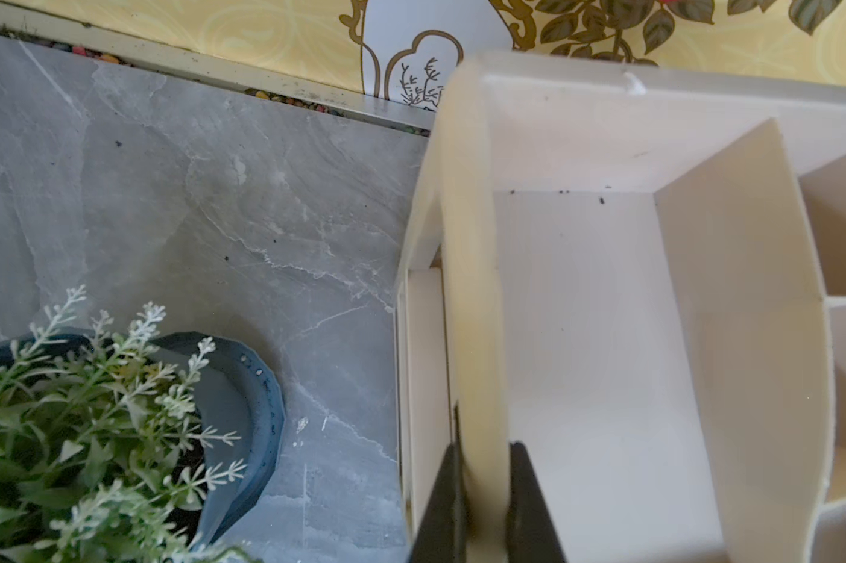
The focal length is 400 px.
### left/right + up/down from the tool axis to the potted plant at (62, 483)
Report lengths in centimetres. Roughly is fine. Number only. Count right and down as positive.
[-15, 6]

